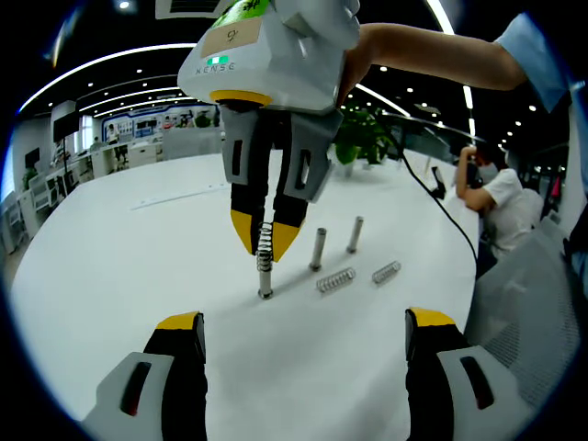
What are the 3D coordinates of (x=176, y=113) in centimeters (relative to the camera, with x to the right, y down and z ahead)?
(-393.3, -345.1, 447.9)

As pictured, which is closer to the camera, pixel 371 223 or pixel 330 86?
pixel 330 86

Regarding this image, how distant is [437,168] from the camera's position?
793 millimetres

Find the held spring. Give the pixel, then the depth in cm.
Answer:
(265, 239), 17.5 cm

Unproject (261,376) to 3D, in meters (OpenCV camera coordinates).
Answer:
(-0.034, 0.129, 0.125)

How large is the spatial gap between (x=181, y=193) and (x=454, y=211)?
909 millimetres

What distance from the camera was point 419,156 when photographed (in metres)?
1.23

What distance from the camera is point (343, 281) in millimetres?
238

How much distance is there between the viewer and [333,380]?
12.6 cm

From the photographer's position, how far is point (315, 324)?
0.593 ft

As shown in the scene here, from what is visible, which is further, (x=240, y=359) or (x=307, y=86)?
(x=240, y=359)

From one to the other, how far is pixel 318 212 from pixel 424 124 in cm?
604.5

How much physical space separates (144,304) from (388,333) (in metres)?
0.28

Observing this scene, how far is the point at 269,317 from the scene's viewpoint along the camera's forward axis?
183 mm

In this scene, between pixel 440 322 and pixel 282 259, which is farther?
pixel 282 259

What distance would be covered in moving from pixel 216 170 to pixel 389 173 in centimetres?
88.8

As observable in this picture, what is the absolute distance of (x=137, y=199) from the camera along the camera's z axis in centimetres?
38.2

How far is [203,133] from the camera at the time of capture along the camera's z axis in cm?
114.6
